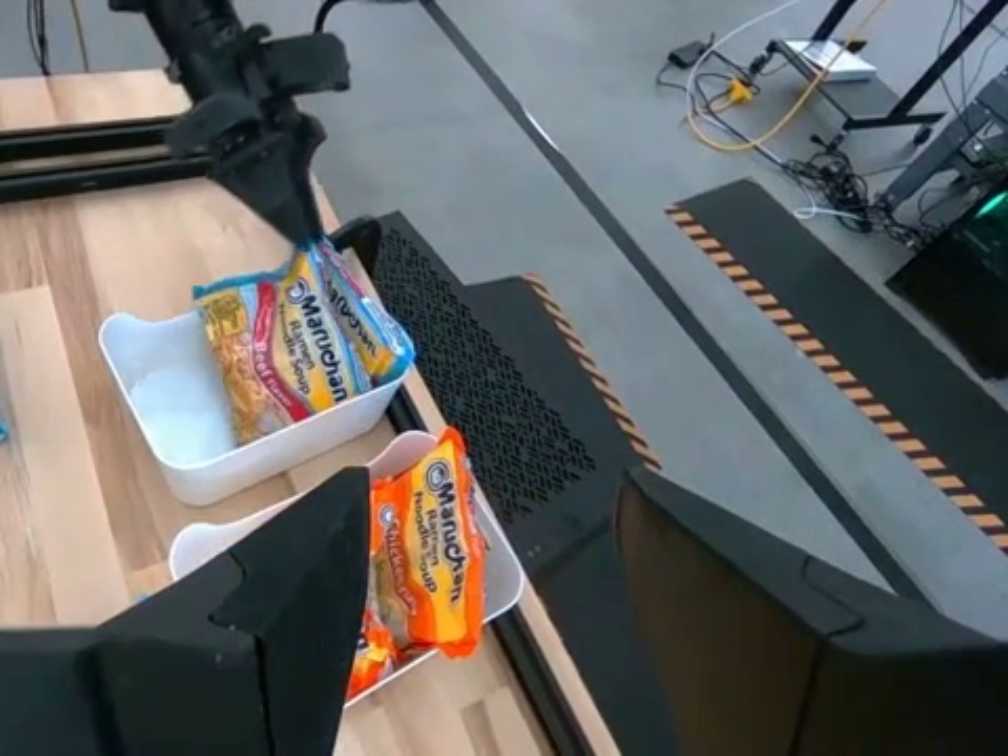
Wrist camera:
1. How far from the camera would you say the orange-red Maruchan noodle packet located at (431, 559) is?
approx. 43.4 cm
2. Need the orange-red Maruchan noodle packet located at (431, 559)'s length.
approx. 11.9 cm
